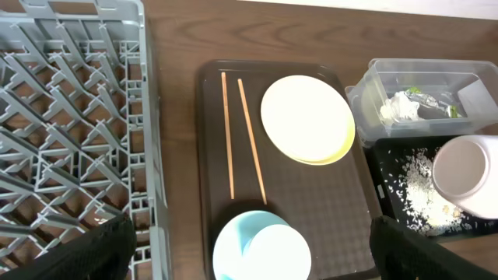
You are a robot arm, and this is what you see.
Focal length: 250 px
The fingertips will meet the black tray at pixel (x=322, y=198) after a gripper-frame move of 0.12 m to the right, 0.21 m down and 0.27 m forward.
